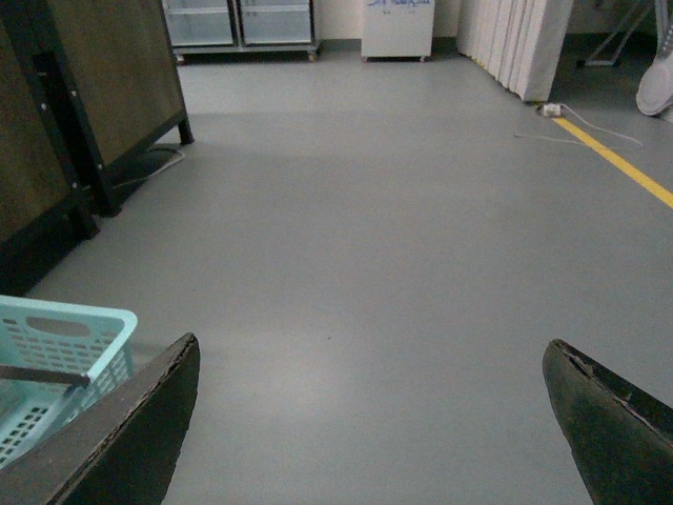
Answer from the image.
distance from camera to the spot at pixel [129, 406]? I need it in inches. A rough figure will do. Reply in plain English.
The distance from the camera to the spot at pixel [129, 406] comes out to 3 inches.

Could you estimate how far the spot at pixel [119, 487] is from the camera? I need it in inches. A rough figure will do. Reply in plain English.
The camera depth at the spot at pixel [119, 487] is 3 inches.

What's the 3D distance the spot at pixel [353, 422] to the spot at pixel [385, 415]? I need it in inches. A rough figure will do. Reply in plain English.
The actual distance between the spot at pixel [353, 422] and the spot at pixel [385, 415] is close to 2 inches.

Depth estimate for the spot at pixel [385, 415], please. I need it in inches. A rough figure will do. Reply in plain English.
Relative to the camera, the spot at pixel [385, 415] sits at a depth of 27 inches.

